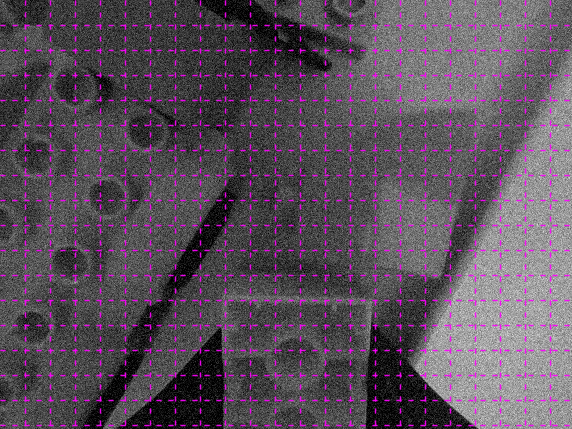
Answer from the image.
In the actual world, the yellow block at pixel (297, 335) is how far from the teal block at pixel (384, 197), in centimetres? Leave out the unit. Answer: 3.3
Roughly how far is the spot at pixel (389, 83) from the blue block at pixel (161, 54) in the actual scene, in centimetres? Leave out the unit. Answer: 5.9
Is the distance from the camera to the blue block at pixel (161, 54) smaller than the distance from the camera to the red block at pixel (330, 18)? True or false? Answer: true
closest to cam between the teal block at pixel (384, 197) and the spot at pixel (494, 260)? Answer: teal block at pixel (384, 197)
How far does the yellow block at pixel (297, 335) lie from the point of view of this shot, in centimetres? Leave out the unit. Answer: 7.2
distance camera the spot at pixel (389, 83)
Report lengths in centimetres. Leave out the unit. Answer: 9.3
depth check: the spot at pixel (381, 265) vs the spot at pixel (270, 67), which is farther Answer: spot at pixel (270, 67)
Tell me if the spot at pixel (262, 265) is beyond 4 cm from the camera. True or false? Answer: true
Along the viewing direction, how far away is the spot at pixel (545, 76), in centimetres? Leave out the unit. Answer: 9.1
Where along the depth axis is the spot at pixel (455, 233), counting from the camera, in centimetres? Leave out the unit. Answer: 9.8
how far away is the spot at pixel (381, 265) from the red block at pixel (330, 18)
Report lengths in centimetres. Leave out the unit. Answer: 5.9
